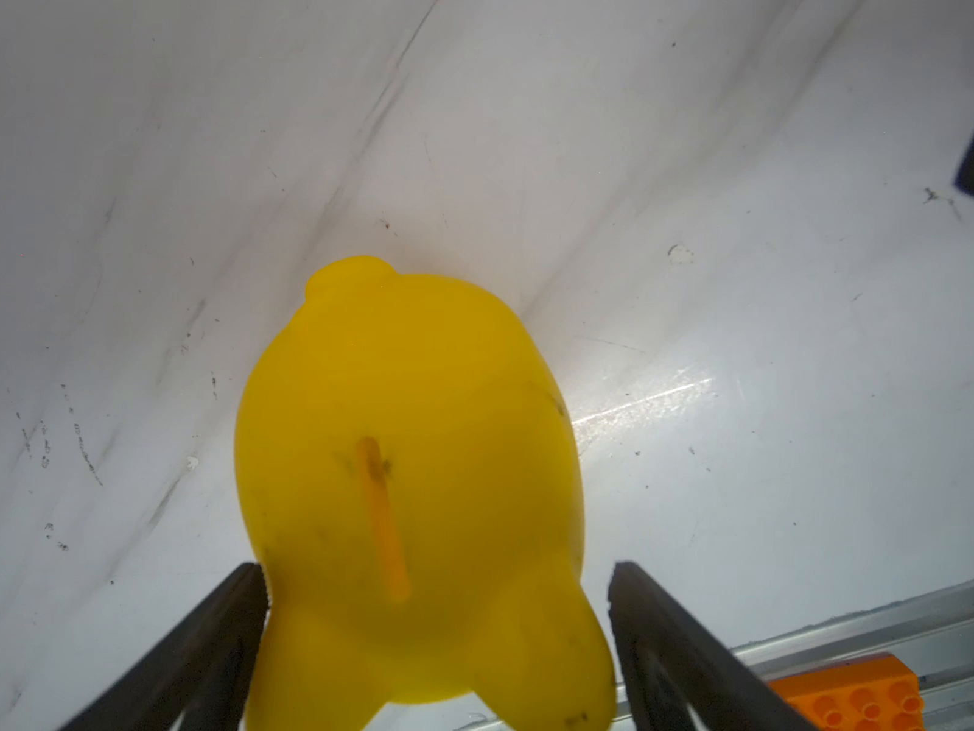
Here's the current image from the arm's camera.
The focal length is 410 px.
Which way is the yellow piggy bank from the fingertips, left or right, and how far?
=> left by 1.0 cm
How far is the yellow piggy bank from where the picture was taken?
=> 8.4 cm
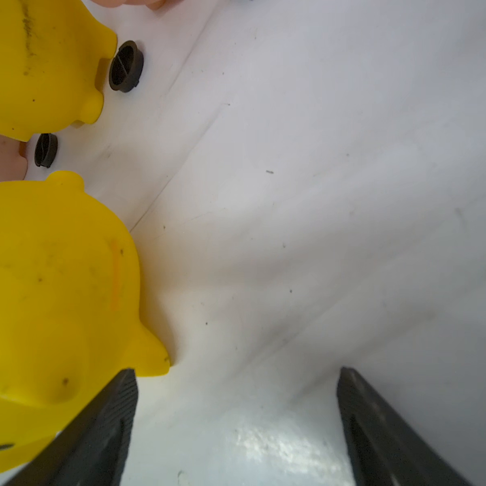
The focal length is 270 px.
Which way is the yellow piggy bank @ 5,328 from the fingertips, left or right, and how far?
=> left by 8.3 cm
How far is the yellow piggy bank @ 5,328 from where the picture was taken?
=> 9.7 cm
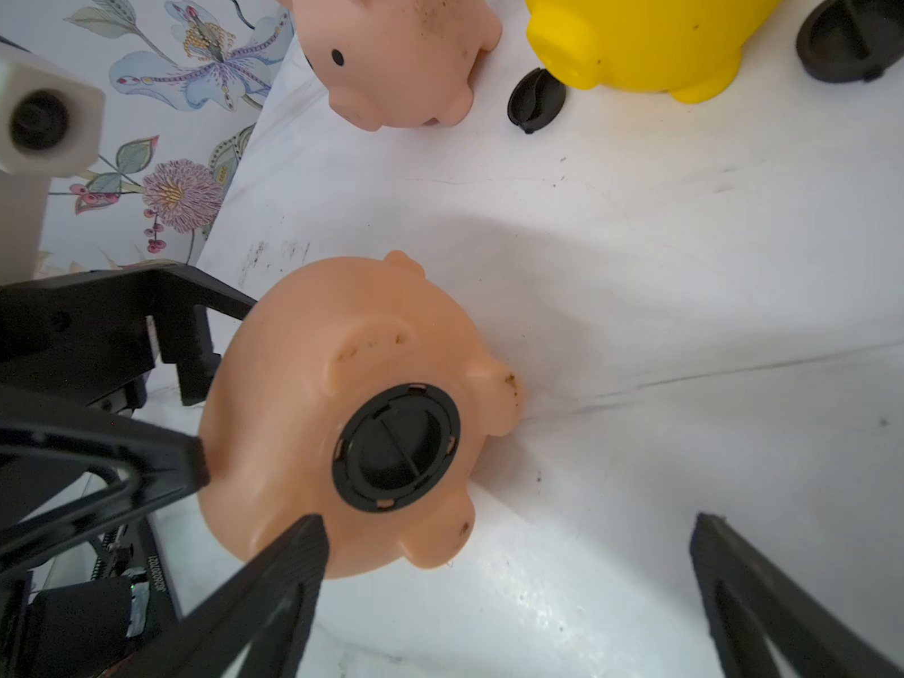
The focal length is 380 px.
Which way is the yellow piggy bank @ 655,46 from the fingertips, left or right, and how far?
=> right by 4.9 cm
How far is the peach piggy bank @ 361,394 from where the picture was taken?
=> 10.7 cm
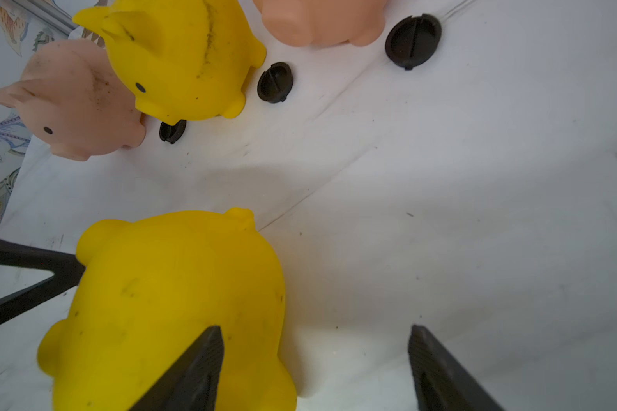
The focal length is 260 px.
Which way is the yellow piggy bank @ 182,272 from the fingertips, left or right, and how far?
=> left by 5.7 cm
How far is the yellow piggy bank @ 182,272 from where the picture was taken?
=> 11.3 cm
